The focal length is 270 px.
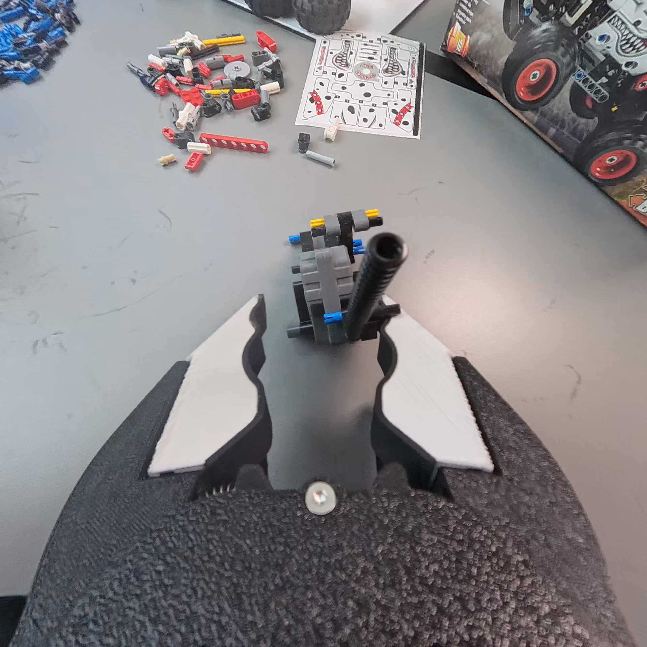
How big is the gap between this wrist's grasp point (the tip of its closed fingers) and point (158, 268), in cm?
11.9

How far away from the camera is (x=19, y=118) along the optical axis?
0.227 m

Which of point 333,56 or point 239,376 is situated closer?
point 239,376

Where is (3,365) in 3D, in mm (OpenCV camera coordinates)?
(-189, 25, 161)

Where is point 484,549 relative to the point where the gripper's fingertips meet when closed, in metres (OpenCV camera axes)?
(0.027, 0.052, -0.107)

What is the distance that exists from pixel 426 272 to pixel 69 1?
450 mm

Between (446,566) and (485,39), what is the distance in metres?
0.350

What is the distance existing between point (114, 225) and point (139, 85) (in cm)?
15.3

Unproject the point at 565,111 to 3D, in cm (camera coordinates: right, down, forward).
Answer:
(18.3, -16.1, 20.5)

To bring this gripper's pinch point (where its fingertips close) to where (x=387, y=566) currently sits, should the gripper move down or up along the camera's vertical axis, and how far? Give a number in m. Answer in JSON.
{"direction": "down", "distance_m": 0.053}

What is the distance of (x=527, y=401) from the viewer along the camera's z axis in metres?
0.160

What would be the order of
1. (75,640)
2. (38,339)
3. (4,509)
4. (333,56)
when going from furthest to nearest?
1. (333,56)
2. (38,339)
3. (4,509)
4. (75,640)

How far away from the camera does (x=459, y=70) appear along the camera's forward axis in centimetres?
26.0

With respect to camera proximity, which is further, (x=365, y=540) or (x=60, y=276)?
(x=60, y=276)

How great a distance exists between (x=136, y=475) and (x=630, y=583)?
0.224 meters

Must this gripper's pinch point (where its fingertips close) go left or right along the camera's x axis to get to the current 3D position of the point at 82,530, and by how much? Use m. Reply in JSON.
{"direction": "left", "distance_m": 0.045}

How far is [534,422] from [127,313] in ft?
0.838

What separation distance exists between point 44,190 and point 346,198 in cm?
22.7

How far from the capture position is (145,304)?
0.576ft

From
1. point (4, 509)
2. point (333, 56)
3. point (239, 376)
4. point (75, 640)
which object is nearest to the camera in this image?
point (75, 640)

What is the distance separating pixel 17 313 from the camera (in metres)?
0.171

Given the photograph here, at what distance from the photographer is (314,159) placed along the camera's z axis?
0.220m

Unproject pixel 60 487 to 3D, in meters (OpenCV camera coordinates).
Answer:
(-0.136, 0.085, 0.141)

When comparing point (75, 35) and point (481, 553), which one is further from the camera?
point (75, 35)

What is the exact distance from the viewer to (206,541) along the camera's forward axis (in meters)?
0.046

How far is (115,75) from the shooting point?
0.812ft

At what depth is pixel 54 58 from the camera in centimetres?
25.3
